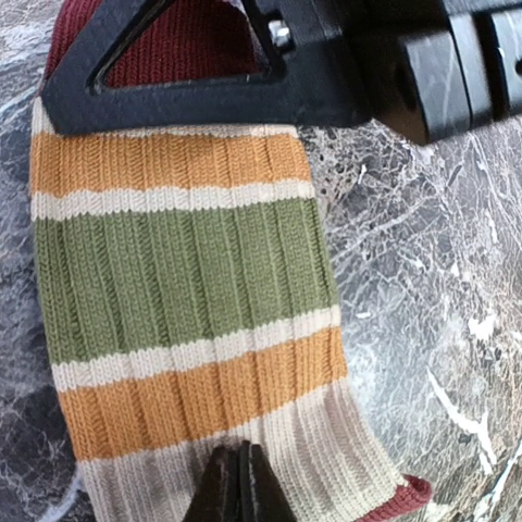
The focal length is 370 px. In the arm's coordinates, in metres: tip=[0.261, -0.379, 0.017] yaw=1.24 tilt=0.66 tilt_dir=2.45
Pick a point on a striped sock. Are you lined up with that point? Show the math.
Striped sock: pixel (187, 288)
Where the gripper would land if lowered vertically: (229, 447)
Error right in the picture ≈ -0.012 m
Error up in the picture ≈ 0.045 m
Picture right, in the arm's axes = (cos(yaw), sin(yaw)) = (cos(1.24), sin(1.24)) = (0.325, 0.946)
Picture up, in the arm's axes = (-sin(yaw), cos(yaw)) = (-0.946, 0.325)
Move = error right × picture right + error up × picture up = -0.012 × (0.325, 0.946) + 0.045 × (-0.946, 0.325) = (-0.046, 0.003) m
New position = tip + move = (0.261, -0.379) + (-0.046, 0.003) = (0.215, -0.376) m
Distance to move = √((-0.046)² + 0.003²) = 0.046 m
Lined up (within 0.02 m)? 0.046 ≥ 0.02, so no
